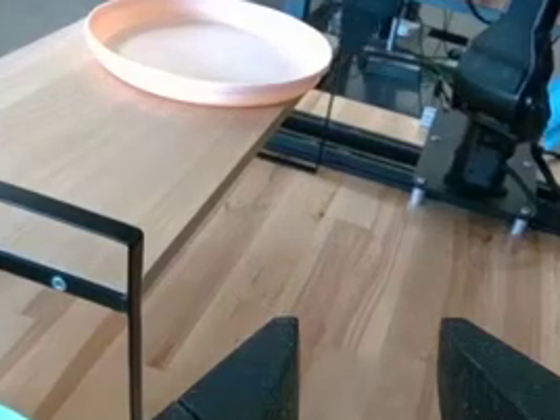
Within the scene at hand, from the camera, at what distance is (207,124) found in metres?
0.453

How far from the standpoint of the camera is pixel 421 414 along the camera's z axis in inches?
17.98

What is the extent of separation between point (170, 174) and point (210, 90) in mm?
99

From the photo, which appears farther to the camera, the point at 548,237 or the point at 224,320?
the point at 548,237

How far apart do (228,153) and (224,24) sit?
241mm

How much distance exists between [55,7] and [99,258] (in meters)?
3.534

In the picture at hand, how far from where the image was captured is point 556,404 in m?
0.073

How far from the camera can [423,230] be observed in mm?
655

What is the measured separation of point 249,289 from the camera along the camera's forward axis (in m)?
0.547

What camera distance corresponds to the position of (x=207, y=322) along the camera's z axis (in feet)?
1.664

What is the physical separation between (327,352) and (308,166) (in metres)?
0.278

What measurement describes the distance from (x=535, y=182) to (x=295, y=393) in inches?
26.19

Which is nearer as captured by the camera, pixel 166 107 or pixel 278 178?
pixel 166 107

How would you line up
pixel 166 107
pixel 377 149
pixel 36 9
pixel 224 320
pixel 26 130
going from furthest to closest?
pixel 36 9
pixel 377 149
pixel 224 320
pixel 166 107
pixel 26 130

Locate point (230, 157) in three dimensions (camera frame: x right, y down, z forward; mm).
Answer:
(-29, -32, 419)

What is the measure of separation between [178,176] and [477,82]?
358 mm

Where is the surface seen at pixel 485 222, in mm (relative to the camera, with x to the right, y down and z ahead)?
(211, 13, 682)

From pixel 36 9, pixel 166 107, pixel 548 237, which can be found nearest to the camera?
pixel 166 107

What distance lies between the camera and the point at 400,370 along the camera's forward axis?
0.489 meters

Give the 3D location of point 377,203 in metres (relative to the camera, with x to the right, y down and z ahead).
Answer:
(0.099, -0.006, 0.686)

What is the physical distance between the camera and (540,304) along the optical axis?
1.904 ft

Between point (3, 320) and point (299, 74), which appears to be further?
point (299, 74)

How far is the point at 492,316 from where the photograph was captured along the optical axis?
558mm
